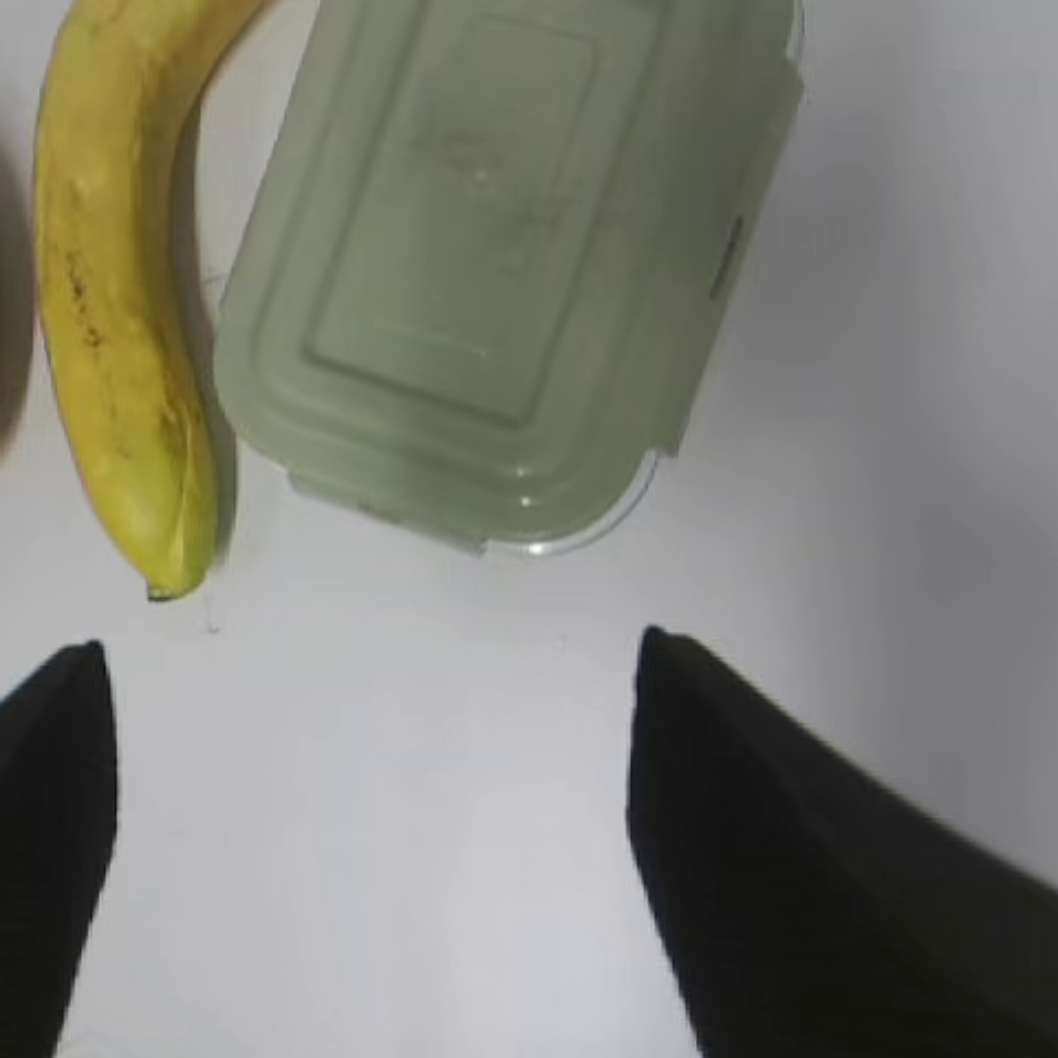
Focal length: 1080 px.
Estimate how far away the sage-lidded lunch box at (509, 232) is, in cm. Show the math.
True span ≈ 10.6 cm
Opposite edges: (271, 152), (726, 305)
Span in pixels = √((726 − 271)² + (305 − 152)²) = 480 px
Depth = focal length × true span / span in pixels = 1080 × 10.6 / 480 = 23.9 cm
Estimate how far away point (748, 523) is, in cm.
26.8
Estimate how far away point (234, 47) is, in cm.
31.2
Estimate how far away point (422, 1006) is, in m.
0.283
